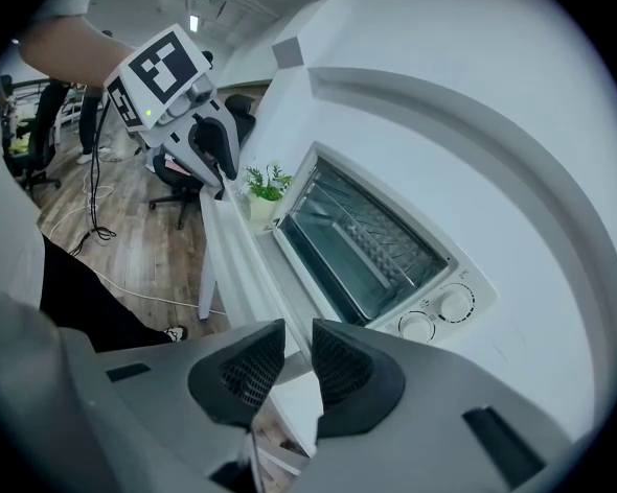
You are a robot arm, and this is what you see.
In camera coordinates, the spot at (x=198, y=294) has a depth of 85.6cm.
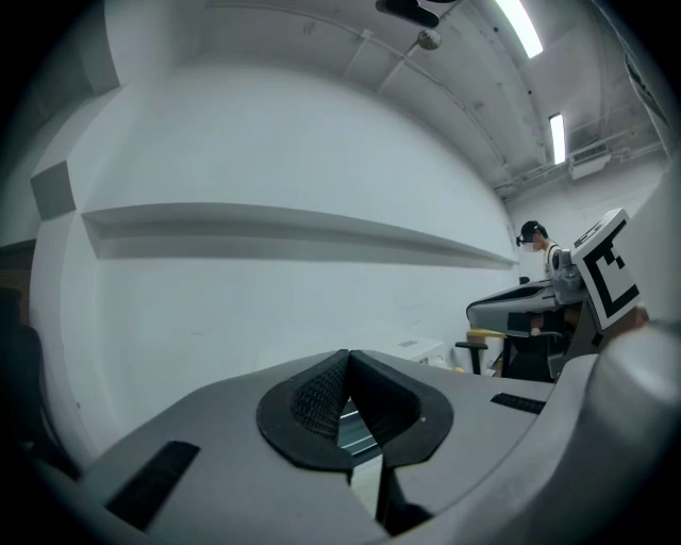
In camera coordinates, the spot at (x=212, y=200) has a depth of 41.5cm.
